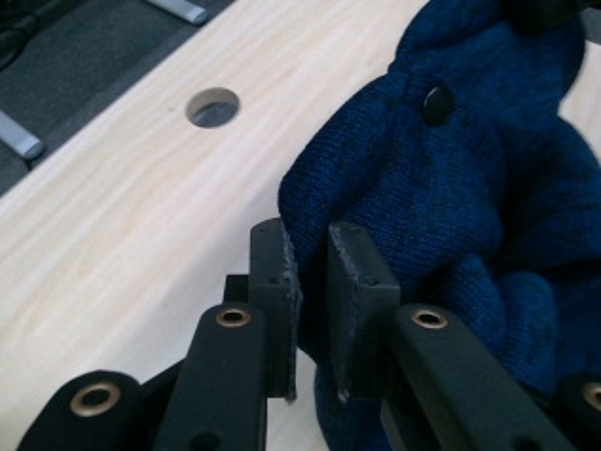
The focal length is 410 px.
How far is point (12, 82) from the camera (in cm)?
167.2
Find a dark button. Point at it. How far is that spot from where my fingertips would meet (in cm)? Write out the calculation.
Where the fingertips would meet: pixel (304, 254), depth ≈ 11.4 cm
Dark button: pixel (438, 105), depth ≈ 13.0 cm
Ahead = object depth - fingertip depth = 13.0 - 11.4 = 1.6 cm
Right of the fingertips ≈ 4.4 cm
Down from the fingertips ≈ -4.6 cm
Distance = √(ahead² + right² + down²) = √(1.6² + 4.4² + (-4.6)²) = 6.6 cm
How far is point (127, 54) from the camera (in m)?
1.688
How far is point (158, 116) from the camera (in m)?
0.378
